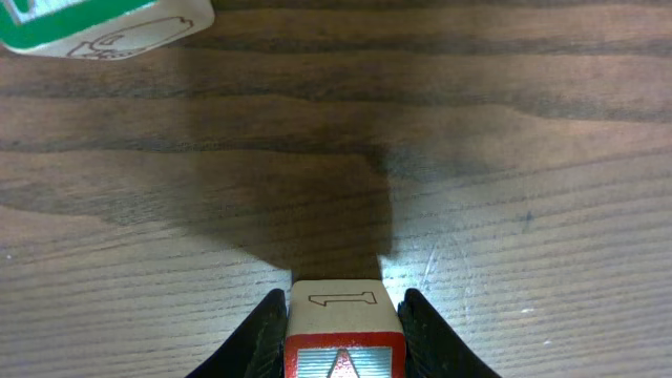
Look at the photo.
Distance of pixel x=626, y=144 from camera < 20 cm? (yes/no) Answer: Yes.
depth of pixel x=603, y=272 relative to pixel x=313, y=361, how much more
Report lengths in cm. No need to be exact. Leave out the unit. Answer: 4
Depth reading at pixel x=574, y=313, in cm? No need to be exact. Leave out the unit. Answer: 12
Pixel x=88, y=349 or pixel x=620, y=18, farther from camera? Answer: pixel x=88, y=349
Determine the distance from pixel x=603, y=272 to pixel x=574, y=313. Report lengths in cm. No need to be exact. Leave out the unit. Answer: 2
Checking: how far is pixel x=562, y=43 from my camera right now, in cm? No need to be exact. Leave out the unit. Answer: 9
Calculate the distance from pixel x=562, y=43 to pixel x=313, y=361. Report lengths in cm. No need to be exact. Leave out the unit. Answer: 10
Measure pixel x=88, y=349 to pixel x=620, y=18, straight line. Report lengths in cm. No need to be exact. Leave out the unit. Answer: 19
